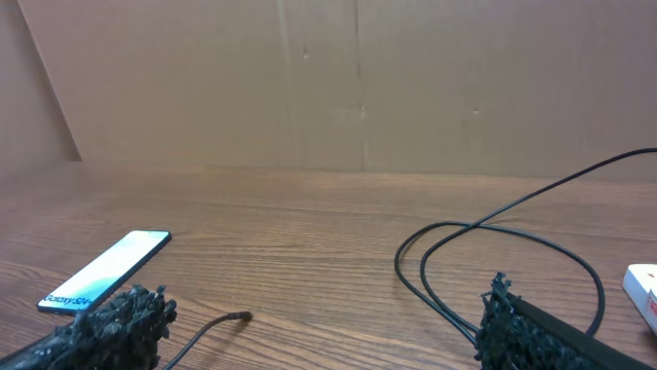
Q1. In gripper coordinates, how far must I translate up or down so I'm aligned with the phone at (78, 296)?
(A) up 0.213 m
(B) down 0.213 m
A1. B

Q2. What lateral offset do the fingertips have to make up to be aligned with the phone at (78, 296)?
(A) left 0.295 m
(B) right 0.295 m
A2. A

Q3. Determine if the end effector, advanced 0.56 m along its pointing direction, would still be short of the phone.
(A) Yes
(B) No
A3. B

